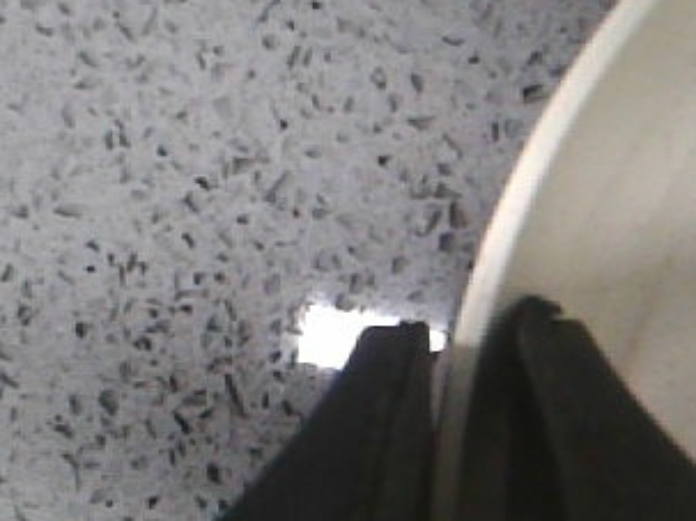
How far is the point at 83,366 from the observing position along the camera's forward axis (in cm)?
15.9

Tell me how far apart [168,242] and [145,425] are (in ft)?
0.081

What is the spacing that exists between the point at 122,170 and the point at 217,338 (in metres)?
0.026

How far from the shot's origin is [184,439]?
0.511ft

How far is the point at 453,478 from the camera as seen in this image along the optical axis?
0.405ft

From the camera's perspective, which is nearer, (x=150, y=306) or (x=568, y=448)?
(x=568, y=448)

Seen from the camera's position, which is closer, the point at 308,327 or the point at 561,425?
the point at 561,425

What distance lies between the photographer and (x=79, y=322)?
0.159 metres

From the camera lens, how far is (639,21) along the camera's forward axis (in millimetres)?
118

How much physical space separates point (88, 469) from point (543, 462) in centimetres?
8.2

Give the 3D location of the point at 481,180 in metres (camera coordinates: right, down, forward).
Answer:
(0.017, -0.010, 0.141)

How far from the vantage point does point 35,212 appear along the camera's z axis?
0.160 metres

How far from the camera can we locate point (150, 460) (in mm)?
157

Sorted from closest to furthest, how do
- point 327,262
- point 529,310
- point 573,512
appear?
1. point 573,512
2. point 529,310
3. point 327,262

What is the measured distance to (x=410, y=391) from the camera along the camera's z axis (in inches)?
4.14

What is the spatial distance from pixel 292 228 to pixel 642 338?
47mm

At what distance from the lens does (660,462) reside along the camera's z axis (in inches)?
3.51

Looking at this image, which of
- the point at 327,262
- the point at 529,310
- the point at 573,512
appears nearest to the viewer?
the point at 573,512

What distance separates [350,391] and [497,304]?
0.091 ft

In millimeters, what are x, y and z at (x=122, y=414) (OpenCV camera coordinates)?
(-30, 20, 158)

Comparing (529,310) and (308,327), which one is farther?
(308,327)

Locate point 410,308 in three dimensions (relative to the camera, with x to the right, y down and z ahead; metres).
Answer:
(0.008, 0.006, 0.146)
